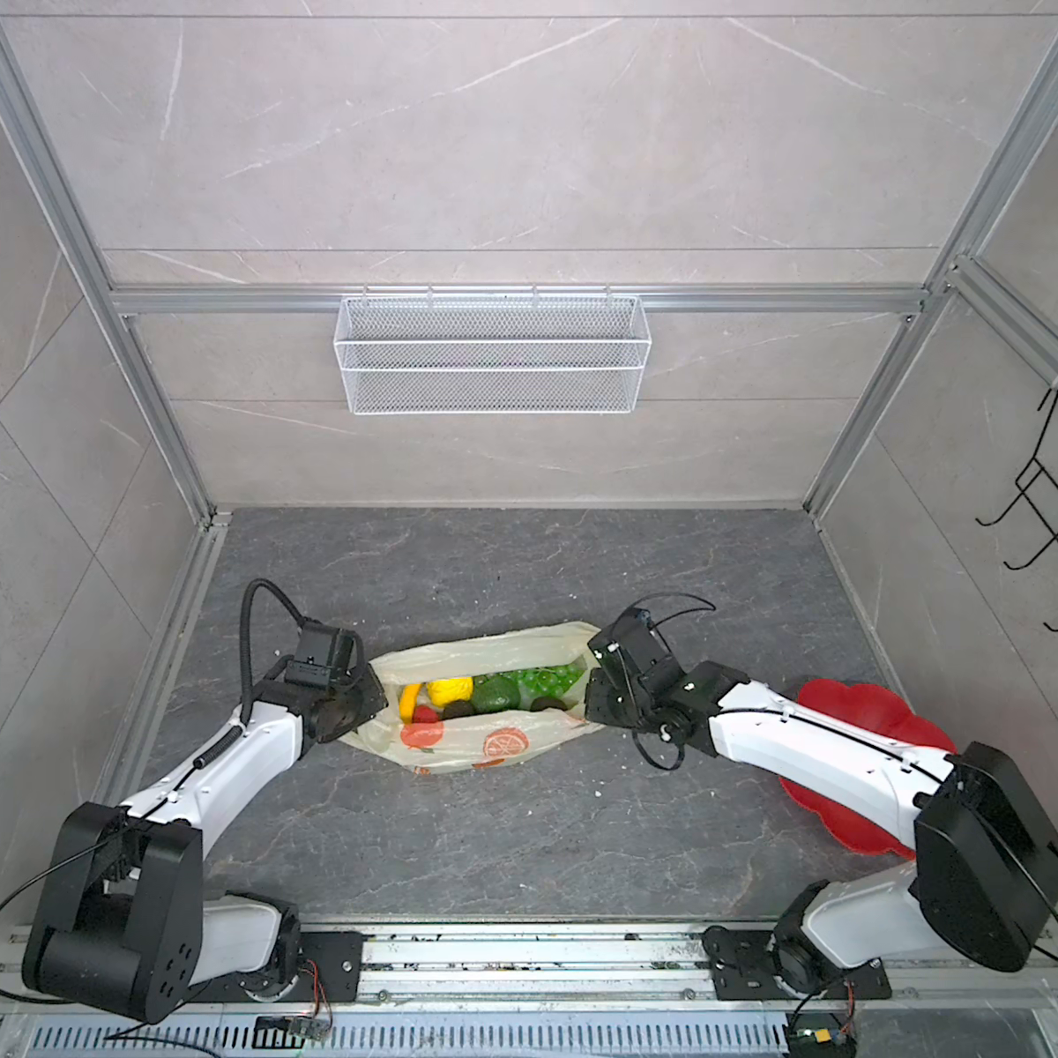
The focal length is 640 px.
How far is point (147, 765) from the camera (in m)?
0.92
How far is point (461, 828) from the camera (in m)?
0.86
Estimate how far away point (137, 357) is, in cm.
99.1
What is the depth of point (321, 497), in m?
1.26
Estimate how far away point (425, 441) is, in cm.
115.9
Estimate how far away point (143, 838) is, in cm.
45.5
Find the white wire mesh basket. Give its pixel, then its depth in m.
(387, 361), 0.903 m
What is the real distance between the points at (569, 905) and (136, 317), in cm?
102.5
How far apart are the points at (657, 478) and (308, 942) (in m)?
0.94
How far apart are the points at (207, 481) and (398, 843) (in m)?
0.78
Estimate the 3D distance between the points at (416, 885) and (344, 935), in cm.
10.0
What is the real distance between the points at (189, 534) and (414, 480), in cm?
45.6
